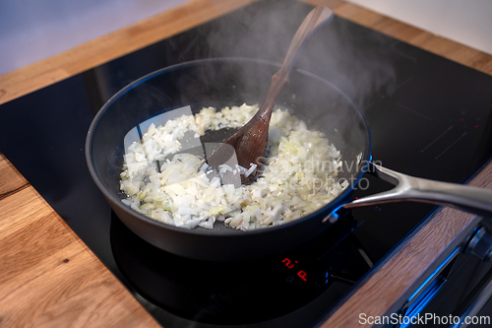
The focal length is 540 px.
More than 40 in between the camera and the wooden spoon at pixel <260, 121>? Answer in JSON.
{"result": false}

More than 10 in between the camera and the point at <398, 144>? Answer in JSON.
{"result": true}

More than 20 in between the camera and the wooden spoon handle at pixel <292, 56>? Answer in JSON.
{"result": true}

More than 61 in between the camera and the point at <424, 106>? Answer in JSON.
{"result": false}

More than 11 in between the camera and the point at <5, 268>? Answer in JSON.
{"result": true}

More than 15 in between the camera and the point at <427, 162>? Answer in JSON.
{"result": true}

